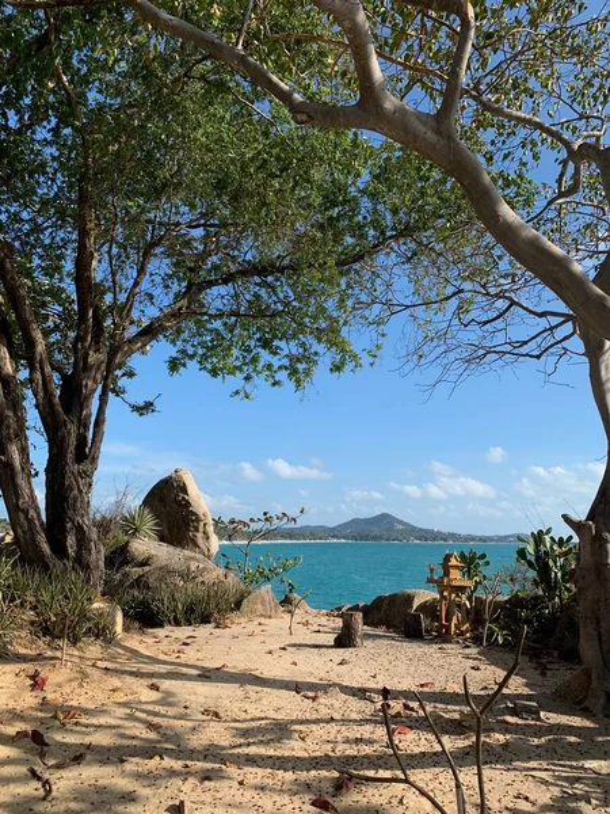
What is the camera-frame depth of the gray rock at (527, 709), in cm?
585.5
